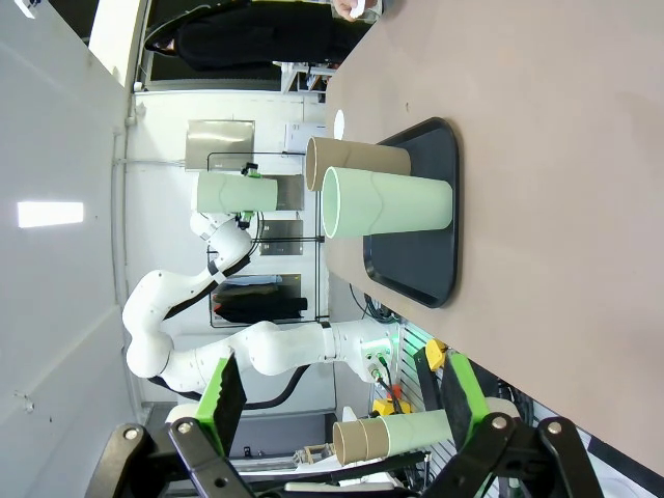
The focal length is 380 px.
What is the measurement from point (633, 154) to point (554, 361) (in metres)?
0.20

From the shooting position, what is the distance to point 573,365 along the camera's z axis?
0.911 feet

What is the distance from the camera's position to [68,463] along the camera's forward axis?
6.659 ft

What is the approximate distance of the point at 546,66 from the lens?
28.7cm

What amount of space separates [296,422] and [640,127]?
199.23 inches

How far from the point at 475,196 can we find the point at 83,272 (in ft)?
11.23

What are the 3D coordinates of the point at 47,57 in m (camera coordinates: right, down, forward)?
(-2.002, -1.393, 1.784)

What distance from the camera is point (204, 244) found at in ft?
13.52

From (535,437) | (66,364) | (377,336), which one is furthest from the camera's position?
(66,364)

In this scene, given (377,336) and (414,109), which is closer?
(414,109)

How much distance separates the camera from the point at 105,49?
10.457 ft

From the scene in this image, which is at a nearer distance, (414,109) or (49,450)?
(414,109)

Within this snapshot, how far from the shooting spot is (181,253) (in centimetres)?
406.6

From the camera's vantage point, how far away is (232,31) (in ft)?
6.45

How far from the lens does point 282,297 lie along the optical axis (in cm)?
416.9

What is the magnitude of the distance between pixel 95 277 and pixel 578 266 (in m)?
3.81

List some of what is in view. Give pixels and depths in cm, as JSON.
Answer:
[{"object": "glaring ceiling light panel", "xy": [50, 214], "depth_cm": 221.3}]

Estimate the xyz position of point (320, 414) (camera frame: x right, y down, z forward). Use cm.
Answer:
(-19.6, 208.6, 472.1)
